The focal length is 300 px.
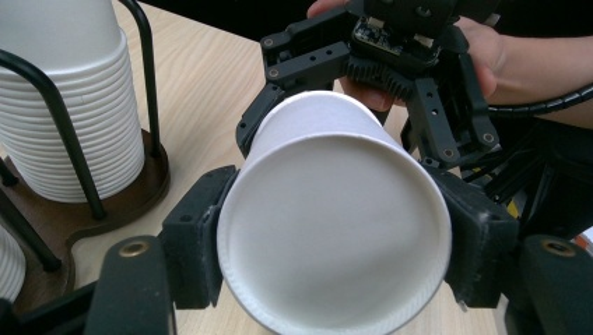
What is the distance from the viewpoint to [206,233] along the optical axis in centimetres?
7.0

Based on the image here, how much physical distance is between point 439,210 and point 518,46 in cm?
21.0

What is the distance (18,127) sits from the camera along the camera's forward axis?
0.508 ft

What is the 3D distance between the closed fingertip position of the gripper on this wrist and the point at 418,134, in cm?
7.6

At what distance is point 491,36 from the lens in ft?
0.613

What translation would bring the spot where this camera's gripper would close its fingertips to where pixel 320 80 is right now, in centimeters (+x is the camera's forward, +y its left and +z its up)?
(5.8, -0.4, 5.7)

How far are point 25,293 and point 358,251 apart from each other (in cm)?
19.0

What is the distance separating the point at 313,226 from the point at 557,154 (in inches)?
17.13

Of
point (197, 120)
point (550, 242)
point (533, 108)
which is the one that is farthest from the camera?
point (197, 120)

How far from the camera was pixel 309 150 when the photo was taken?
2.61 inches

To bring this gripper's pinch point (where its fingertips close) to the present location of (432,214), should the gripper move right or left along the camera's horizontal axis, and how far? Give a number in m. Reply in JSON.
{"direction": "right", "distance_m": 0.022}

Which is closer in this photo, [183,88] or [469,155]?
[469,155]

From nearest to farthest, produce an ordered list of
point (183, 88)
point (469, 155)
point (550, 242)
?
1. point (550, 242)
2. point (469, 155)
3. point (183, 88)

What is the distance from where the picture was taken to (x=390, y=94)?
0.173 m

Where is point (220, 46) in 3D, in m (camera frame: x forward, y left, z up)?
(0.408, 0.103, 0.164)

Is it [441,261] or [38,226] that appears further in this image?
[38,226]

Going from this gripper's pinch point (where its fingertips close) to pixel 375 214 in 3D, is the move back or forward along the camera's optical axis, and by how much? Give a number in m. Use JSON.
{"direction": "back", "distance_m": 0.043}

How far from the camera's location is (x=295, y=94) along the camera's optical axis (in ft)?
0.557

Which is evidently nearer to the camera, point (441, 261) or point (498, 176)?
point (441, 261)

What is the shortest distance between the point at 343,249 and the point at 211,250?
32 millimetres

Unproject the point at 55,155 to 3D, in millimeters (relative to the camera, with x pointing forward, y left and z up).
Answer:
(170, 137, 7)

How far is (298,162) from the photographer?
6.7 centimetres

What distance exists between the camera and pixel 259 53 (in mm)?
423

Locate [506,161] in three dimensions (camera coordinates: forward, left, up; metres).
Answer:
(1.266, -0.883, 0.027)

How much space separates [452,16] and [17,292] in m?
0.263

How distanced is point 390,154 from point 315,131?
17 mm

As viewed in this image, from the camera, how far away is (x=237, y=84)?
1.180 feet
